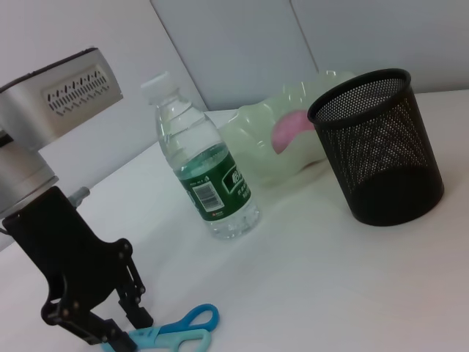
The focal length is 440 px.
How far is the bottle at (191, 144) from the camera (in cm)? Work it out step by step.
Actual span ≈ 17.8 cm
Edge pixels: (154, 78), (242, 234)
Span in pixels = √((242 − 154)² + (234 − 78)²) = 179 px
Depth = focal length × actual span ÷ span in pixels = 440 × 17.8 ÷ 179 = 43.8 cm
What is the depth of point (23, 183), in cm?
31.2
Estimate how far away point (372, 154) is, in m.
0.342
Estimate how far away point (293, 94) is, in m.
0.645
